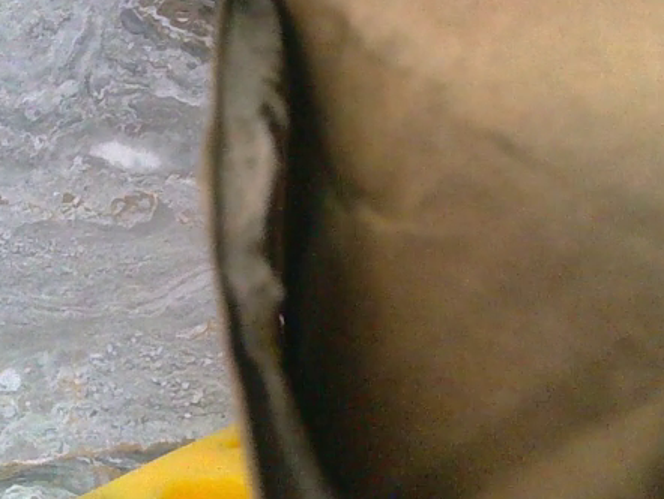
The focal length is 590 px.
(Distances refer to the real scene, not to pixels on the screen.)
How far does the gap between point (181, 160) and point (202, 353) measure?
9.4 cm

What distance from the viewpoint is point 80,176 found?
0.272 m

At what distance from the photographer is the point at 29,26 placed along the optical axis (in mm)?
277

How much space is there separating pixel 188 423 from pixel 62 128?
5.95 inches

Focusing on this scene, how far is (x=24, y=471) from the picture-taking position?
248 mm

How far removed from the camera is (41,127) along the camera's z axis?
0.888ft

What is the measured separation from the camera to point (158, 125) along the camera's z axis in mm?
284

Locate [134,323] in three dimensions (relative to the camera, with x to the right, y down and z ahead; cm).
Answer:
(-9.1, 3.4, 26.7)

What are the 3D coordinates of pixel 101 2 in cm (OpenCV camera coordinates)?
(-11.7, -12.5, 28.6)

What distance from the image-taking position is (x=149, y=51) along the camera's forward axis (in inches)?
11.35

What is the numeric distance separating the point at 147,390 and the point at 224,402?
0.035 meters

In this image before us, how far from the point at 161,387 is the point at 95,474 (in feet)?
0.150

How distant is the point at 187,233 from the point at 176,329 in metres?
0.046

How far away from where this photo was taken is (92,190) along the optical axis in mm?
272

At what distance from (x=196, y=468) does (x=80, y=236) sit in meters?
0.221

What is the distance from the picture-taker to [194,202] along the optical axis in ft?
0.924

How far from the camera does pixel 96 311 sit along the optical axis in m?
0.264

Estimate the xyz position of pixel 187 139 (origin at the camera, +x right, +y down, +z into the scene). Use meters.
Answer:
(-0.072, -0.055, 0.286)
